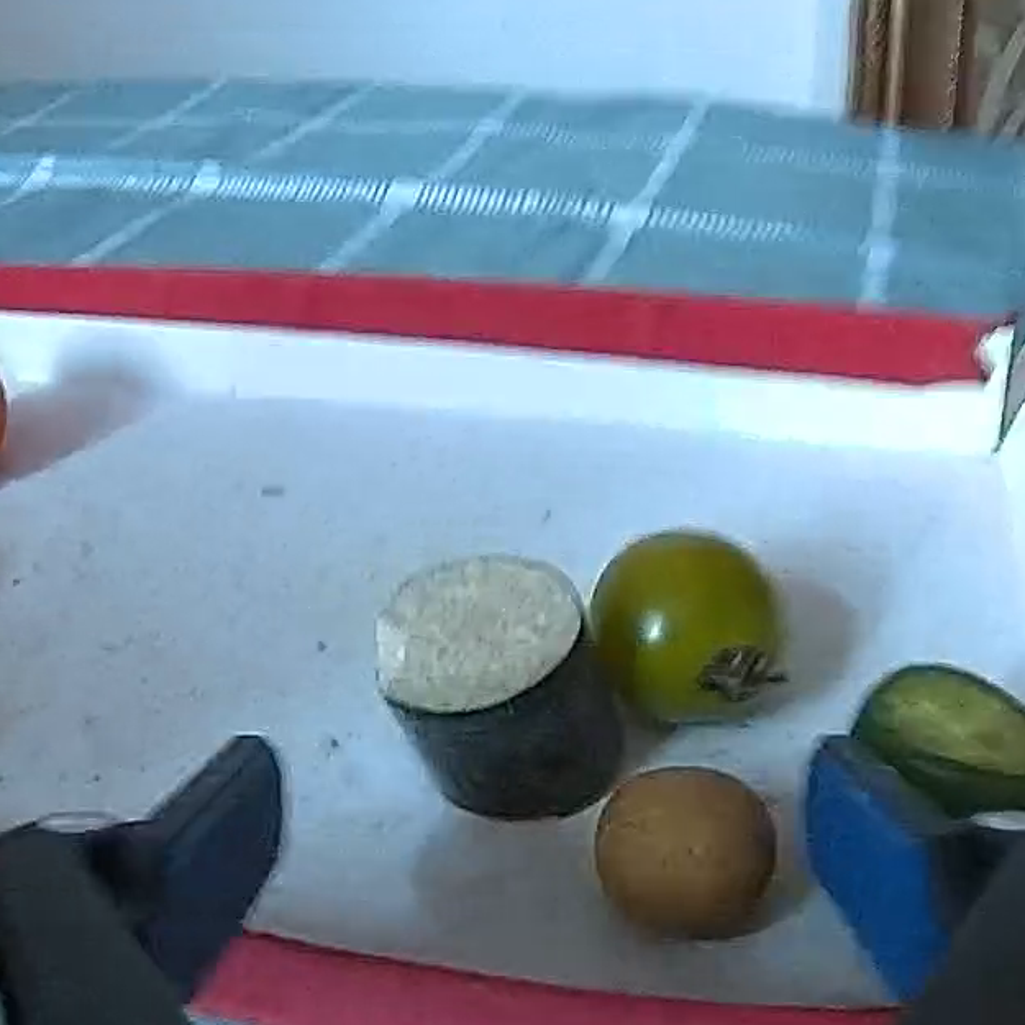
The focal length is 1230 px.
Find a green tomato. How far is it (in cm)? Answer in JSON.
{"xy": [691, 627], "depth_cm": 19.6}
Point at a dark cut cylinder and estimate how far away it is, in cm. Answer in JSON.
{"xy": [510, 689], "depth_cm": 17.8}
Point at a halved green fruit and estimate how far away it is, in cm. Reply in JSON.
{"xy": [961, 742], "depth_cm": 17.7}
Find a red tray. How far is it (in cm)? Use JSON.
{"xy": [674, 1019], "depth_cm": 13.0}
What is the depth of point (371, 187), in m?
0.465
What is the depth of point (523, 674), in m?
0.180
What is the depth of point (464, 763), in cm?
18.4
